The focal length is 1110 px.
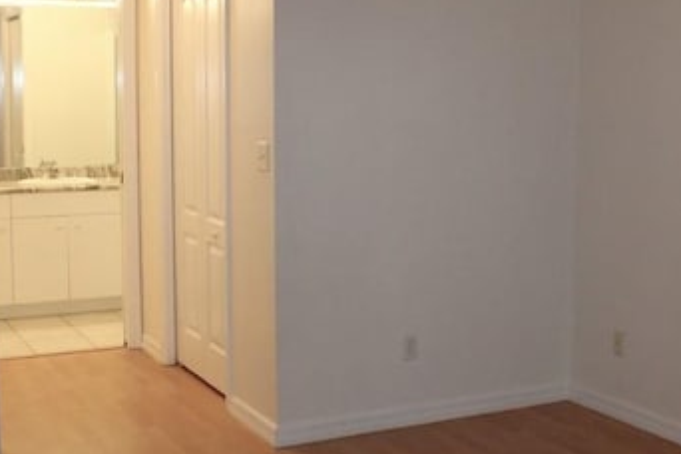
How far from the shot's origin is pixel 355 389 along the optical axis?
4802 mm

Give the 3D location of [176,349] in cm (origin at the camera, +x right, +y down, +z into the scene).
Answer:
(-87, 66, 605)

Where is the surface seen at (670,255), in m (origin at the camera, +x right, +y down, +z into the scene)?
(1.40, 0.12, 4.61)

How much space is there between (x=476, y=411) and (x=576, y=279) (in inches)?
30.9

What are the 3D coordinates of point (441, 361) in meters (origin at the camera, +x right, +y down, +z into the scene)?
(0.45, 0.61, 4.98)

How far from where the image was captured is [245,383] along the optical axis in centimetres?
501

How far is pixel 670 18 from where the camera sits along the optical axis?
453cm

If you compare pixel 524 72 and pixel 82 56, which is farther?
pixel 82 56

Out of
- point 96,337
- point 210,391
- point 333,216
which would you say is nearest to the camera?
point 333,216

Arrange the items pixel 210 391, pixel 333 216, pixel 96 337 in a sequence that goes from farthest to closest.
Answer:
pixel 96 337
pixel 210 391
pixel 333 216

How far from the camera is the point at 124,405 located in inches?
209

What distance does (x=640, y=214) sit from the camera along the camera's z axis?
477cm

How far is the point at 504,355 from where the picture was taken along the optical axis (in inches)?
202

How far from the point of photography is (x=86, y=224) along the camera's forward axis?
7345 millimetres

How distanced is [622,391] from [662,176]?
102 centimetres

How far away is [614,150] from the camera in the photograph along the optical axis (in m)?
4.90

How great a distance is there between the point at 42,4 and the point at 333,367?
3780 mm

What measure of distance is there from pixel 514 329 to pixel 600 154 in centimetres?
91

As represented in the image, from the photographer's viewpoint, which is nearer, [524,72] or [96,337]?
[524,72]

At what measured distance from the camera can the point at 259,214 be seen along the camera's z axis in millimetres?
4737

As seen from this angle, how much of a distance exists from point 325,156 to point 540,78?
1.13 metres

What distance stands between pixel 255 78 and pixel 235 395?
1.46 meters

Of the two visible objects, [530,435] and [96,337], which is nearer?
[530,435]
